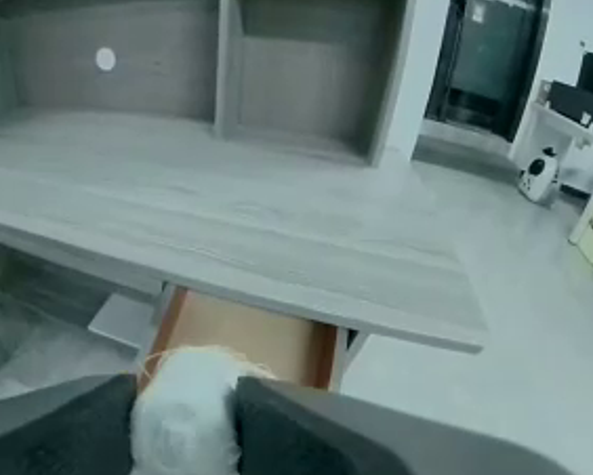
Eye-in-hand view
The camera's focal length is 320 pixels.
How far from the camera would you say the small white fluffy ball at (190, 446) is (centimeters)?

roughly 8.3cm

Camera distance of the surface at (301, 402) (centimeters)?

roughly 7.9cm

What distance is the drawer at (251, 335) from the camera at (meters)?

roughly 0.365m

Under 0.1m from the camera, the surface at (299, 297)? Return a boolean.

false

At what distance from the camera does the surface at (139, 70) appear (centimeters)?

roughly 55.0cm

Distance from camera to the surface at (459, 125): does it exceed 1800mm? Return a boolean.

true

